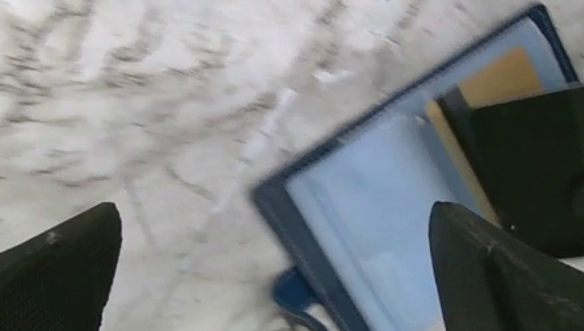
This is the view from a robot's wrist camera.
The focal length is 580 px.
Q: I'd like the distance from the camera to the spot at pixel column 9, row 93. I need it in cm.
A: 22.4 cm.
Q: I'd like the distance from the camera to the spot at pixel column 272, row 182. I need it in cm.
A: 24.8 cm.
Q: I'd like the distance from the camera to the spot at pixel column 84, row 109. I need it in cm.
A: 23.1 cm.
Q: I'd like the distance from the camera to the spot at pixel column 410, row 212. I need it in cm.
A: 25.7 cm.
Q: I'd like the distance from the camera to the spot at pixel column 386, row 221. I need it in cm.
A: 25.5 cm.
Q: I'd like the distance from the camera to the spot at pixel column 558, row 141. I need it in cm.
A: 20.5 cm.
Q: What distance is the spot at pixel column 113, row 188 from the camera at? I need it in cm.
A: 23.8 cm.
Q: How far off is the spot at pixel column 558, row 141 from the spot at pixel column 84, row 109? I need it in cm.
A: 18.1 cm.
